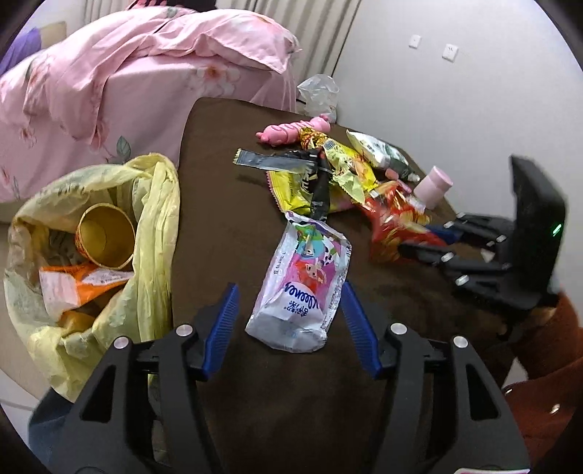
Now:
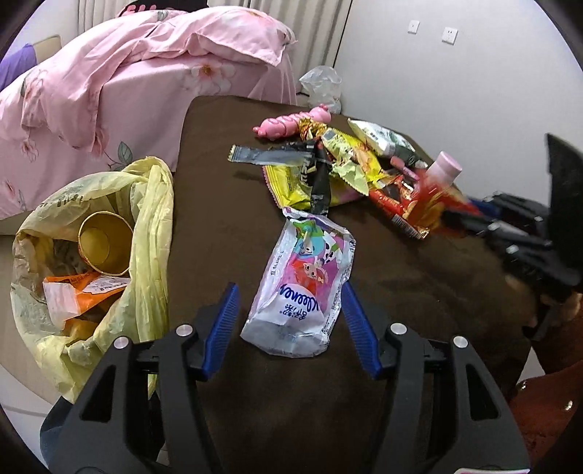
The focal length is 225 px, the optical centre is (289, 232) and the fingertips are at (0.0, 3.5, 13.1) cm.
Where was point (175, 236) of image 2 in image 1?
[181, 233]
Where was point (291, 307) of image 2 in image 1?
[295, 304]
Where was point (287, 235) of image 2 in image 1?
[288, 238]
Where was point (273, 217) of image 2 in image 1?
[275, 220]
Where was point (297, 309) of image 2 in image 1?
[299, 306]
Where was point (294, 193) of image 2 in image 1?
[296, 198]
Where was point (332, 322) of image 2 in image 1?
[329, 320]
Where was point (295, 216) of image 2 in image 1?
[297, 220]
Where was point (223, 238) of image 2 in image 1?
[227, 238]
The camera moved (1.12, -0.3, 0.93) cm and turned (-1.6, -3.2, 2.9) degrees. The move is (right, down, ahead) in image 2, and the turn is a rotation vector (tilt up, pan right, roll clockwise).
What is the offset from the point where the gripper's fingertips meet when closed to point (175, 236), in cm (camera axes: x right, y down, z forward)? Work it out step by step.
Same point in image 1: (181, 233)
Lens distortion: too large to triangulate
Estimated depth ≈ 15.3 cm
Right of the camera ≈ -8.5 cm
Down from the camera ≈ 0.2 cm
Offset = (right, down, depth) - fingertips = (-8.5, 0.2, 15.3) - (0.0, 3.5, 13.1) = (-8.5, -3.3, 2.2) cm
Between the fingers? no
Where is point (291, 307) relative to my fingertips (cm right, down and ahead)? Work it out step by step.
Same point in image 1: (295, 304)
Lens distortion: small
With the camera's turn undone = (295, 304) rotated by (1.6, 3.2, -2.9) degrees = (311, 297)
Parallax in x = 311 - 291 = 20 px
Pixels from centre = 311 - 289 = 22 px
Depth = (focal length × move right - pixels from centre × move ahead) / parallax = (225 × 1.12 - 22 × 0.93) / 20 = (252 - 20.46) / 20 = 231.54 / 20 = 11.6 cm
Right of the camera ≈ 0.2 cm
Down from the camera ≈ 4.0 cm
Offset = (right, down, depth) - fingertips = (0.2, 4.0, 11.6) - (0.0, 3.5, 13.1) = (0.2, 0.5, -1.5) cm
Between the fingers? yes
